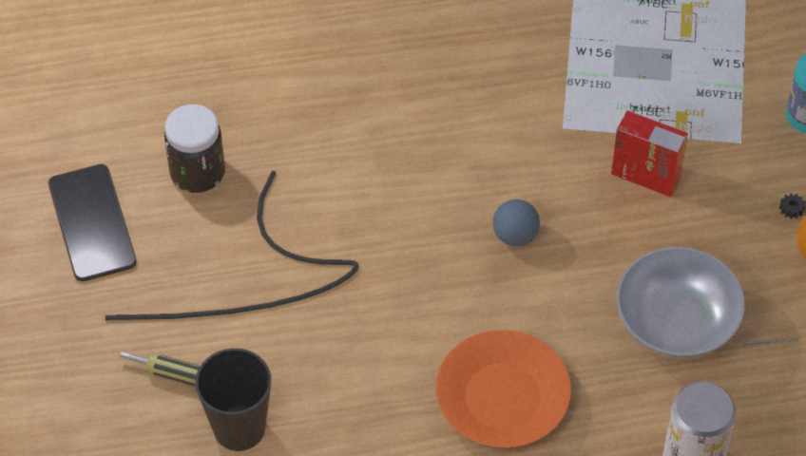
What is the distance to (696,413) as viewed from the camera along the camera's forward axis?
7.896 feet

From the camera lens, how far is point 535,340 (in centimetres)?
257.3

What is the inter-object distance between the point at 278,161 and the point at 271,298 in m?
0.189

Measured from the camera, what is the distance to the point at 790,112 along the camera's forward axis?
2746 mm

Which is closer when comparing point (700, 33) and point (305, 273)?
point (305, 273)

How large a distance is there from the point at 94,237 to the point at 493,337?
0.473 metres

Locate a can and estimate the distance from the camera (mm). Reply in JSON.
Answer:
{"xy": [700, 421], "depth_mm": 2402}

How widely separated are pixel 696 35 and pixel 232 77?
1.847 feet

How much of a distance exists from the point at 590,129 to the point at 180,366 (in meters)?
0.573

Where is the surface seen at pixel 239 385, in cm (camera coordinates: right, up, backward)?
(-17.7, -16.9, -251.9)

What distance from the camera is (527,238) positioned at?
8.645ft

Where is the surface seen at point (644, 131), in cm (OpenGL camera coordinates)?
(27.3, 10.9, -264.3)

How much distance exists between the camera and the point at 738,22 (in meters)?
2.844

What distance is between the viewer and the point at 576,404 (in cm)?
255.3

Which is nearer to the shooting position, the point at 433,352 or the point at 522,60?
the point at 433,352

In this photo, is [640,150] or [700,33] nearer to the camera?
[640,150]

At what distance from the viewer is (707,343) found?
258.3 centimetres

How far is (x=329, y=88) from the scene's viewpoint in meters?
2.791
